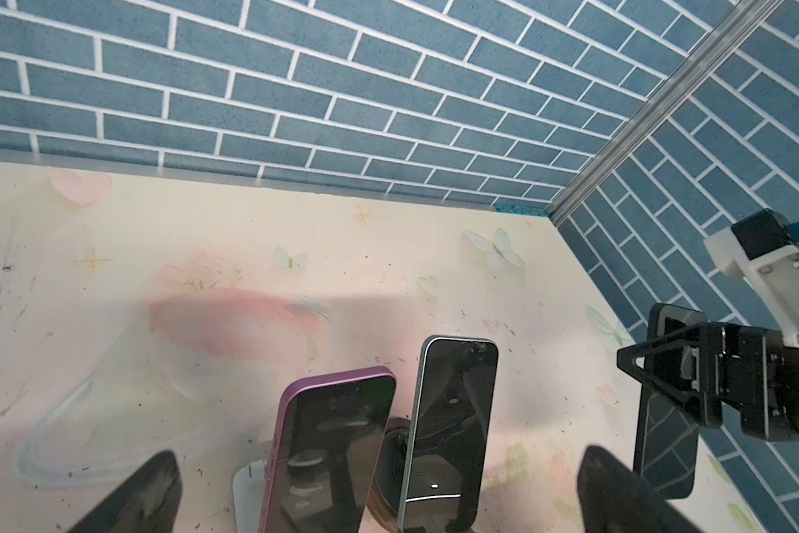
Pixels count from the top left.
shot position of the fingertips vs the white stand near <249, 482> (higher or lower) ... Higher
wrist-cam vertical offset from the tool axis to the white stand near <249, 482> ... 22.5 centimetres down
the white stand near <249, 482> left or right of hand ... Left
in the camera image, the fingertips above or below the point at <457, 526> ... Above
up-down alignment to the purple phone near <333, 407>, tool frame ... 9.6 centimetres down
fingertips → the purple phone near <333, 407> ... 13.6 centimetres
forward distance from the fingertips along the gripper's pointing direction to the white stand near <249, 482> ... 13.6 centimetres
